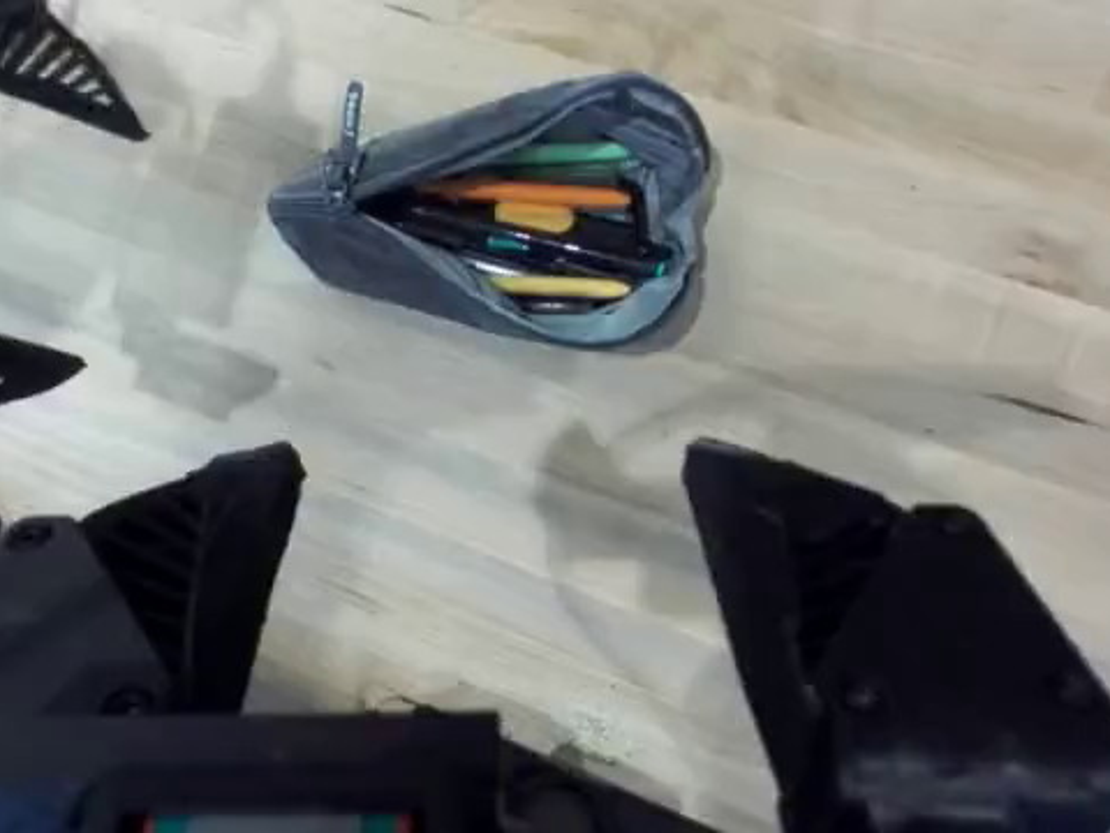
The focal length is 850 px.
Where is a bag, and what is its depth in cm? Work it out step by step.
Position in the image: (375, 262)
Endpoints: (269, 209), (704, 209)
Apparent span = 704 − 269 = 435 px
True span ≈ 22.2 cm
Distance = focal length × true span ÷ apparent span = 850 × 22.2 ÷ 435 = 43.4 cm
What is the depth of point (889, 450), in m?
0.45
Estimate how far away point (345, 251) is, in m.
0.44
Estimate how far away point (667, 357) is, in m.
0.47
